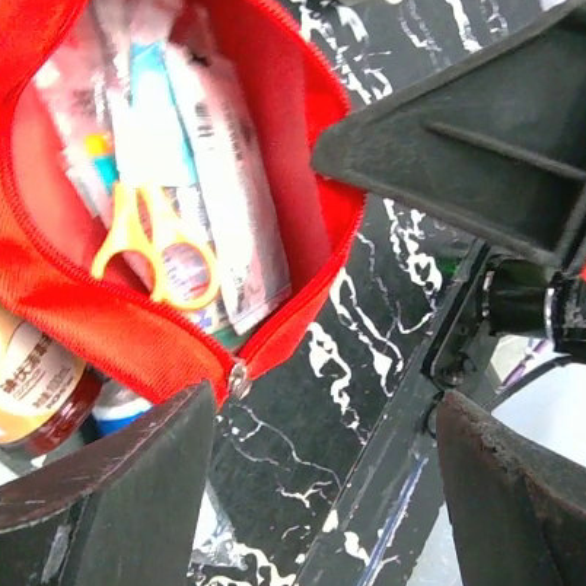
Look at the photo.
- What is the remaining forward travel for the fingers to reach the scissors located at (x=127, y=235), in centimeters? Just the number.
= 6.7
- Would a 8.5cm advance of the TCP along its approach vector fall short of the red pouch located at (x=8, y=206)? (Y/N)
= N.
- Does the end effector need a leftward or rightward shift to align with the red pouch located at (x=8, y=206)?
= left
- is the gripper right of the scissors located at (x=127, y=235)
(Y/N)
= Y.
